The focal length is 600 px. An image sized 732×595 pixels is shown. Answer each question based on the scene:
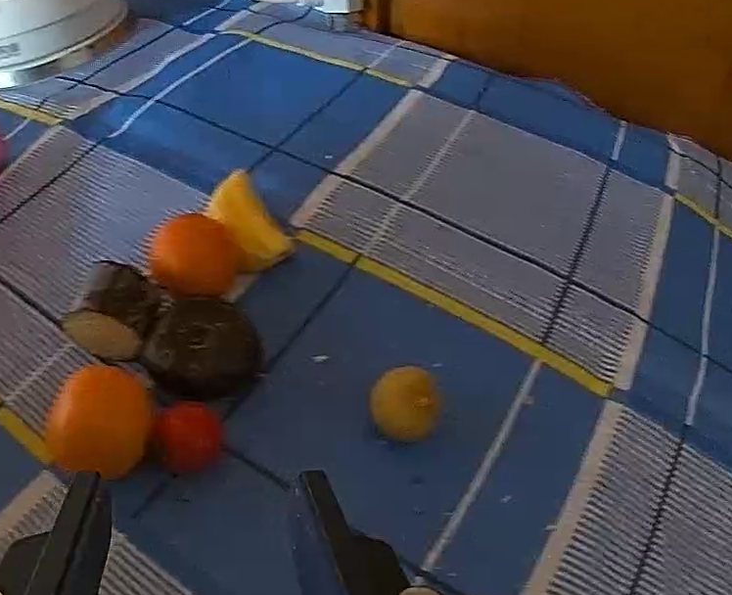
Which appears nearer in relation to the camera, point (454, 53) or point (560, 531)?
point (560, 531)

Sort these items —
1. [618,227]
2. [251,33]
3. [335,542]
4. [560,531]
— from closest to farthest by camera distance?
[335,542] < [560,531] < [618,227] < [251,33]

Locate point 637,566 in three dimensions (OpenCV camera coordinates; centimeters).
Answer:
(11.1, 9.7, 19.8)

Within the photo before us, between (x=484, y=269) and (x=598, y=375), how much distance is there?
0.240 feet

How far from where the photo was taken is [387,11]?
0.45 meters

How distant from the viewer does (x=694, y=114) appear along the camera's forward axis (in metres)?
0.38

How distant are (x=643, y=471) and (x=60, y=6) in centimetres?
45.1

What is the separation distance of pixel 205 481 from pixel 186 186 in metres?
0.17

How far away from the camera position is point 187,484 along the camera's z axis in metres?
0.20

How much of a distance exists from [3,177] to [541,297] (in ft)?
1.00

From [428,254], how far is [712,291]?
16.3 cm

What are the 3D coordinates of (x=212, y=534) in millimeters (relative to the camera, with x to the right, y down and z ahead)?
(-51, 83, 194)

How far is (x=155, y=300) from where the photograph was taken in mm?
226

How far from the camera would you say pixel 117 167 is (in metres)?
0.31

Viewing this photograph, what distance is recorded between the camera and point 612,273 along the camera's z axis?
290 mm

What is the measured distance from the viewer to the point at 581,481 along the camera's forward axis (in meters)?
0.22

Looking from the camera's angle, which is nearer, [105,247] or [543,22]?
[105,247]

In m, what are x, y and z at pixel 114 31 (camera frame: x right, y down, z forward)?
(-0.186, -0.215, 0.414)

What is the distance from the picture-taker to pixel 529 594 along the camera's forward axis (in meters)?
0.19

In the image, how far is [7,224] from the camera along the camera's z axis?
0.911ft

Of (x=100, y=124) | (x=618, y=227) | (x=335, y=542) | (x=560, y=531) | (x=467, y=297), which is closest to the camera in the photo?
(x=335, y=542)

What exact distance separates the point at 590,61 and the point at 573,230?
16.8 centimetres

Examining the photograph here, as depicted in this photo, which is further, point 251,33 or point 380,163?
point 251,33
